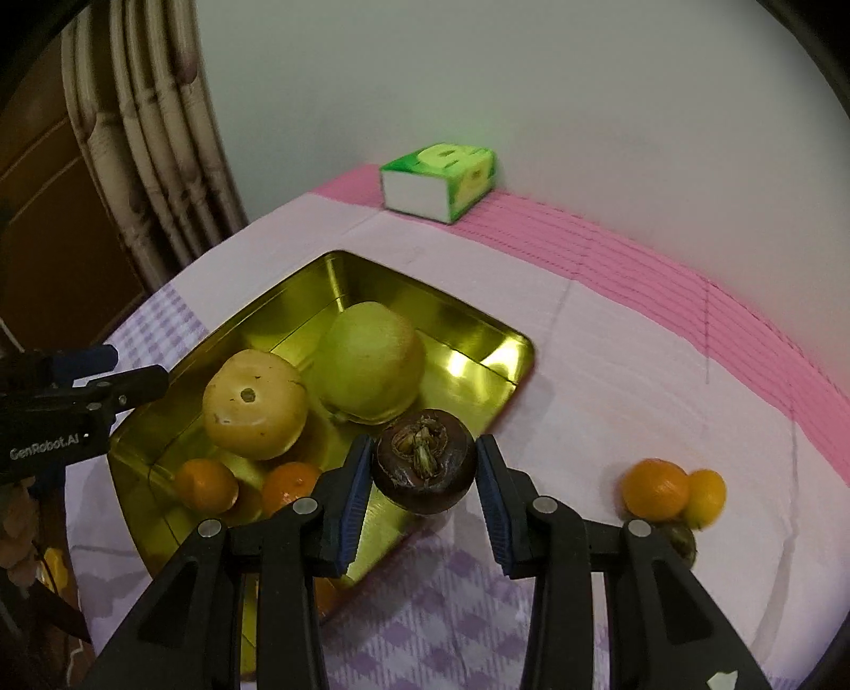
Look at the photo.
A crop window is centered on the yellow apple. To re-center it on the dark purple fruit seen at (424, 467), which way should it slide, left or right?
right
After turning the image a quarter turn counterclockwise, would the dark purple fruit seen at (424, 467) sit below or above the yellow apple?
above
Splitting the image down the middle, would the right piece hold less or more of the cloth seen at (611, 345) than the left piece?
more
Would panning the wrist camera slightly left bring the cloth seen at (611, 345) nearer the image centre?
no
